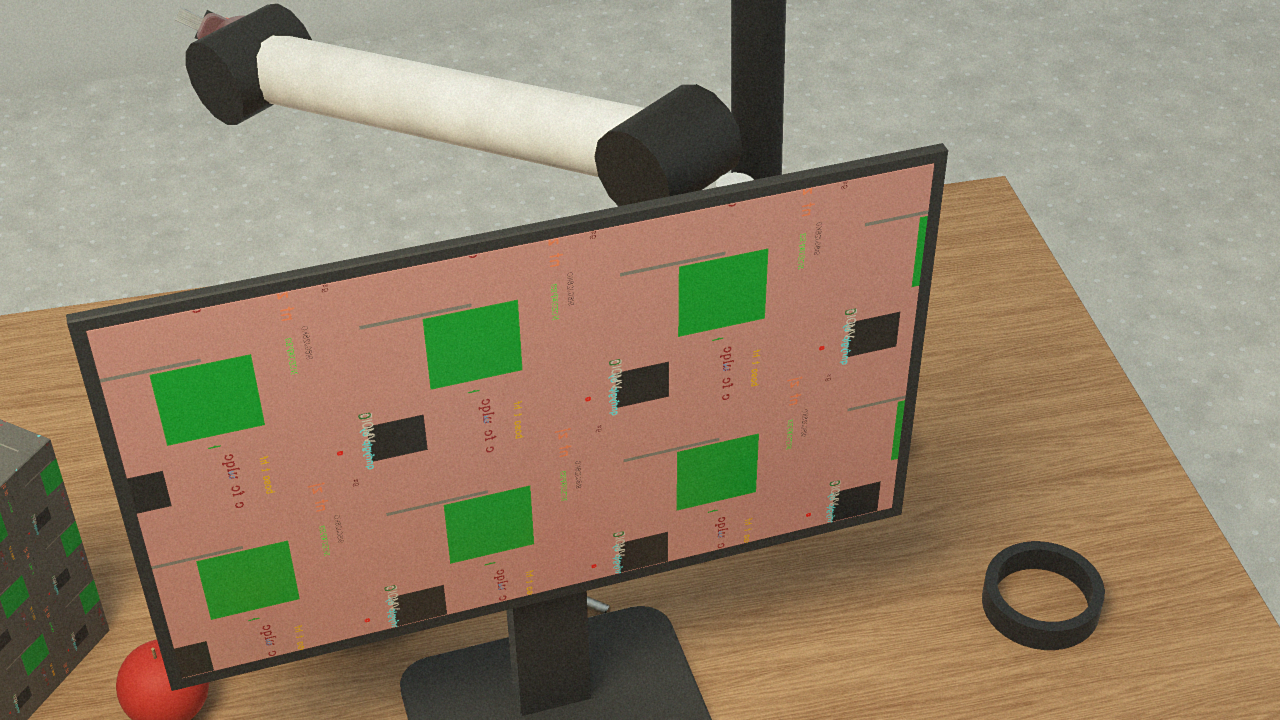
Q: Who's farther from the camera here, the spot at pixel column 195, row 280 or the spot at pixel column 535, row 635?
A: The spot at pixel column 195, row 280
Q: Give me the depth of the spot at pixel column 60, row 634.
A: ~4.7 feet
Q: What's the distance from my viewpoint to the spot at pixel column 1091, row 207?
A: ~10.6 feet
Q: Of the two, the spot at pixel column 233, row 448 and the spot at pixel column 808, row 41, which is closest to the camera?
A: The spot at pixel column 233, row 448
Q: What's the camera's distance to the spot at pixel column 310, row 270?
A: ~3.5 feet
